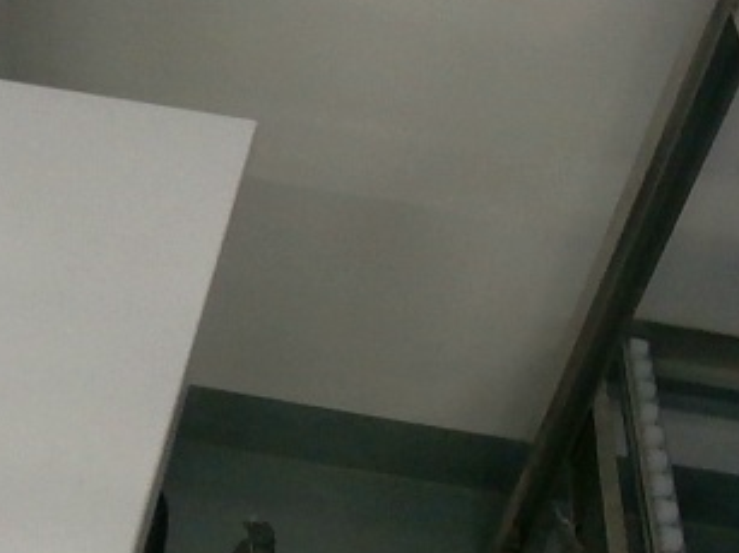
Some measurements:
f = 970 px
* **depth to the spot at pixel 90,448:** 0.460 m
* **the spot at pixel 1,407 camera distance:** 0.471 m
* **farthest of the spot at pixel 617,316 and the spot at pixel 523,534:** the spot at pixel 523,534
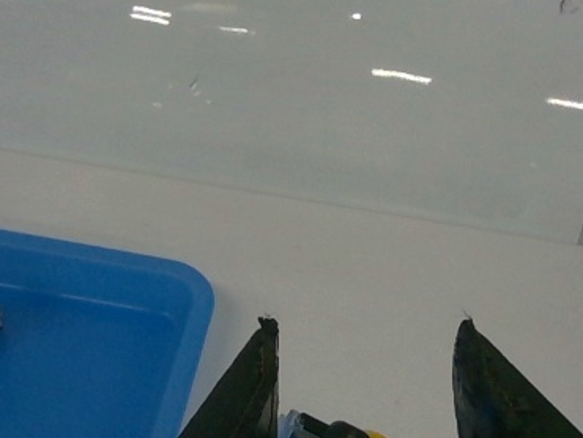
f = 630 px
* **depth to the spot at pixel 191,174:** 0.561 m
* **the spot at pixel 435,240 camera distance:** 0.527 m
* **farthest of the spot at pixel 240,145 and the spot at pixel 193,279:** the spot at pixel 240,145
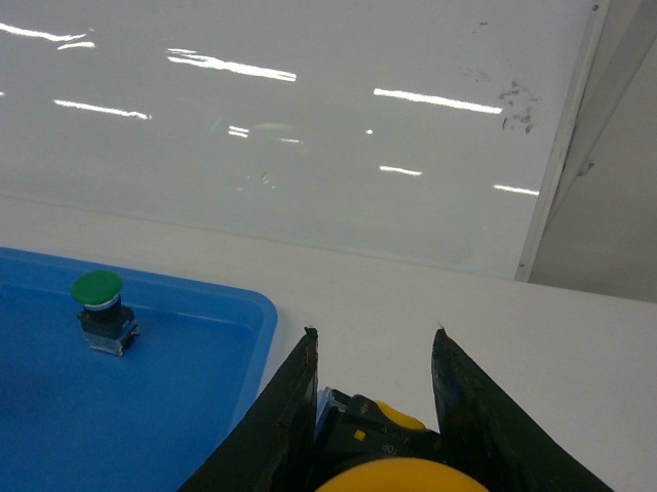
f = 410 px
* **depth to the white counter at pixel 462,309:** 0.497 m
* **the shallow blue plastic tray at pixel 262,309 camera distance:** 0.408 m
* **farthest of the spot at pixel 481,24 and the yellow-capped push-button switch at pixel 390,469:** the spot at pixel 481,24
